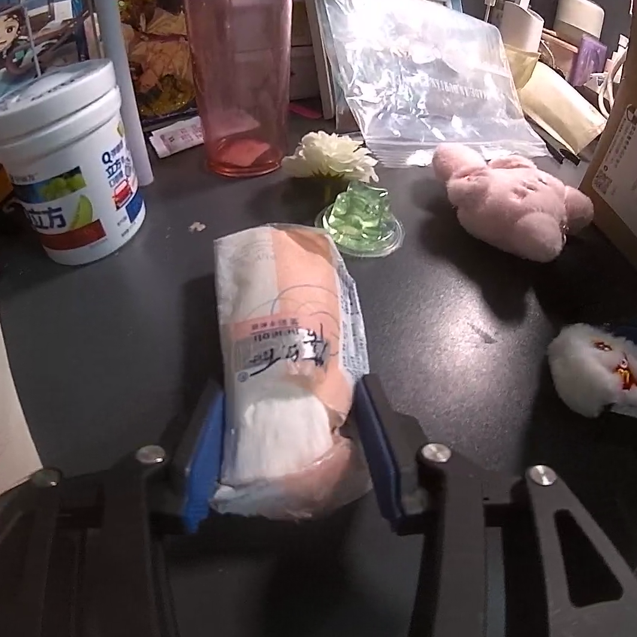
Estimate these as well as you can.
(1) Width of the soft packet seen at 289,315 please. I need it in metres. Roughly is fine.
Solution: 0.05 metres.
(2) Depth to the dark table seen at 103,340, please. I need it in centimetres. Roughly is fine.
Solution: 15 centimetres.
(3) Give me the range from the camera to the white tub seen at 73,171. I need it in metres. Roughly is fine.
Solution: 0.14 metres.
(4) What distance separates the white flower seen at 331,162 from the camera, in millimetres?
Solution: 182 millimetres.
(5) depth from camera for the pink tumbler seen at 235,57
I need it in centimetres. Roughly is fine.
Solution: 17 centimetres.
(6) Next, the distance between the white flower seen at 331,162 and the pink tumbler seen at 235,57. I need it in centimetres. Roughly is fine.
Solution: 8 centimetres.
